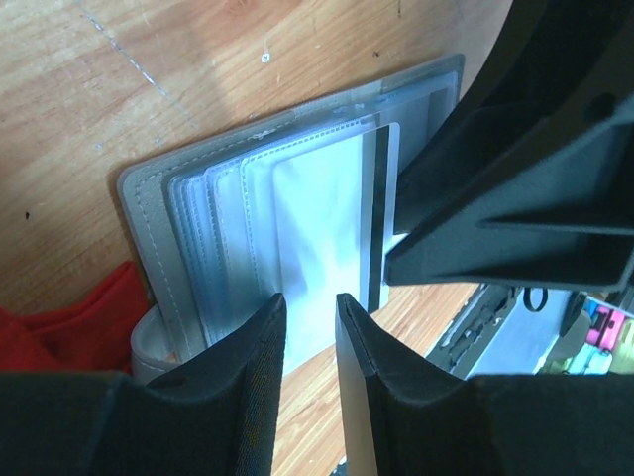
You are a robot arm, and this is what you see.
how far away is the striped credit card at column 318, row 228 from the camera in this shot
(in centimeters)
approx. 15.1 centimetres
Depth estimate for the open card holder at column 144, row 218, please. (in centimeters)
approx. 10.9 centimetres
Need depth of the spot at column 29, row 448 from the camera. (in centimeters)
approx. 3.0 centimetres
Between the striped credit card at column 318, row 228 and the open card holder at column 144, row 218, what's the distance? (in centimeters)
approx. 6.2 centimetres
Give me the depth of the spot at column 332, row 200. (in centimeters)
approx. 15.0 centimetres
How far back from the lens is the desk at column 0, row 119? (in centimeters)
approx. 8.2 centimetres
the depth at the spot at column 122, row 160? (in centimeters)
approx. 10.3 centimetres
